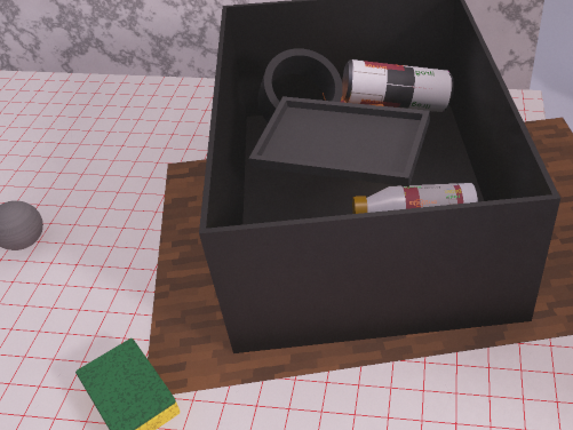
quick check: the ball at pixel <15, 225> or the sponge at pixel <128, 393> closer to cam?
the sponge
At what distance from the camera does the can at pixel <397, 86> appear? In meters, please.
0.790 metres
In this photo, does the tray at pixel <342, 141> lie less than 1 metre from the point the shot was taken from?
yes
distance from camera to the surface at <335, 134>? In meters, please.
0.706 metres
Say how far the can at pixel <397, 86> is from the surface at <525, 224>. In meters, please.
0.302 metres
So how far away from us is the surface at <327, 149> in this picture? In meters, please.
0.692 metres
